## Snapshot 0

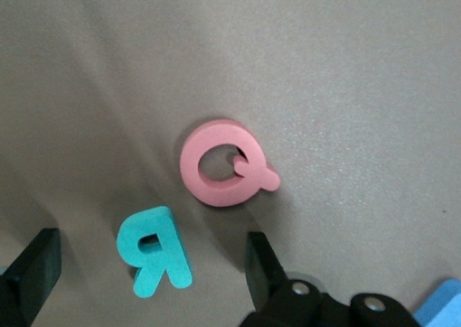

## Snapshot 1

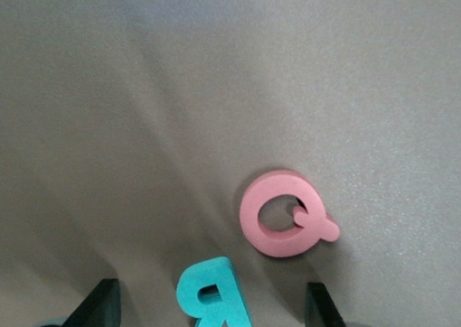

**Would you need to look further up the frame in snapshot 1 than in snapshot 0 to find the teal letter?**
No

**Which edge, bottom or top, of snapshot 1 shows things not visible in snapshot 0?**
Top

